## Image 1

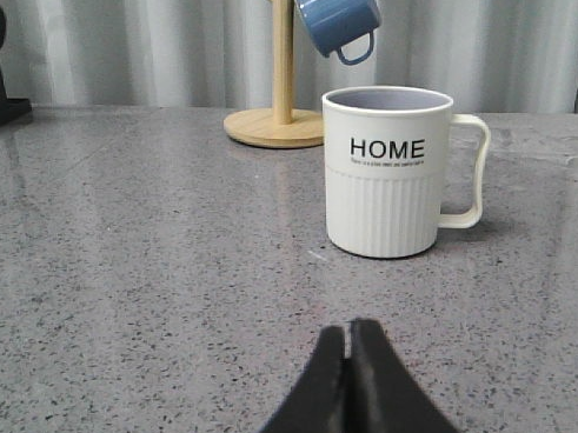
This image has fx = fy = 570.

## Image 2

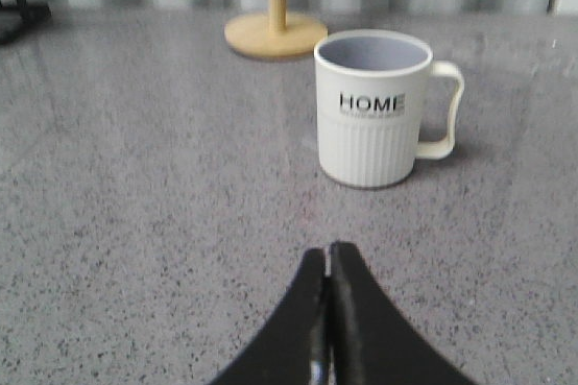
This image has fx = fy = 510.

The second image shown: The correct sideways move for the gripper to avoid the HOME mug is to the left.
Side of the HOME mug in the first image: right.
